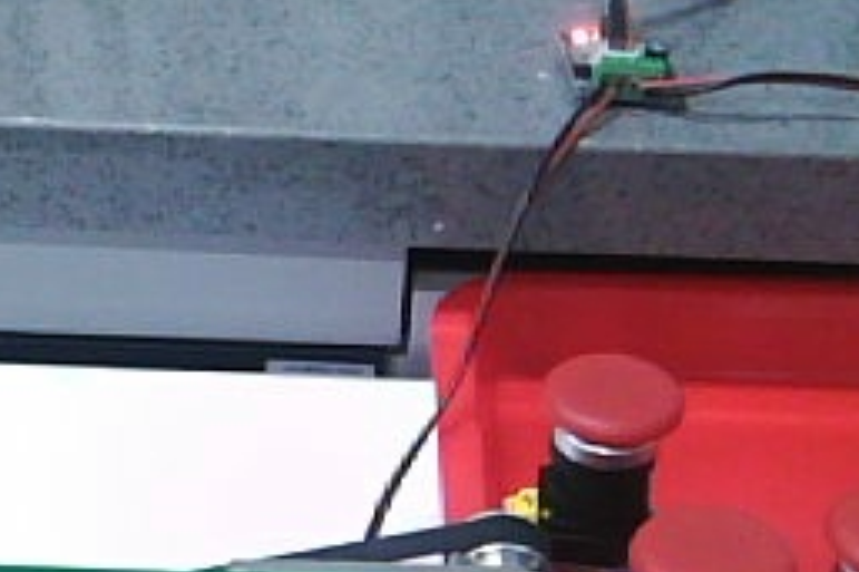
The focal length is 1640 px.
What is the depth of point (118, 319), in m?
0.582
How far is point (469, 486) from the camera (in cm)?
48.1
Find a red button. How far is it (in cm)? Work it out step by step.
Pixel: (609, 399)
Edges: (549, 401), (683, 401)
Size in the image = 683 − 549 = 134 px
True size ≈ 3.5 cm
Depth = focal length × true size / size in the image = 1640 × 3.5 / 134 = 42.8 cm
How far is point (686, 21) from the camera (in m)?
0.582
